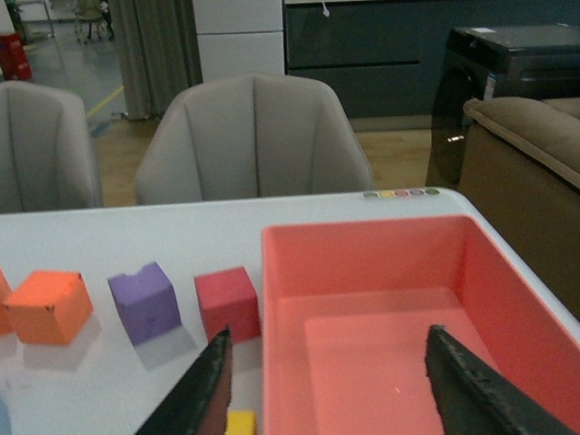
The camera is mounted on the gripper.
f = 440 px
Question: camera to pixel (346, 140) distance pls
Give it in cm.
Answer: 89.4 cm

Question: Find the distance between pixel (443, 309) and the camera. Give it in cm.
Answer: 51.5 cm

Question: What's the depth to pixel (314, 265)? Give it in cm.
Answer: 52.1 cm

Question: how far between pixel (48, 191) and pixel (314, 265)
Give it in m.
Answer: 0.706 m

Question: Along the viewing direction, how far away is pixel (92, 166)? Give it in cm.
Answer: 88.4 cm

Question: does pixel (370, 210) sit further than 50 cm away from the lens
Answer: Yes

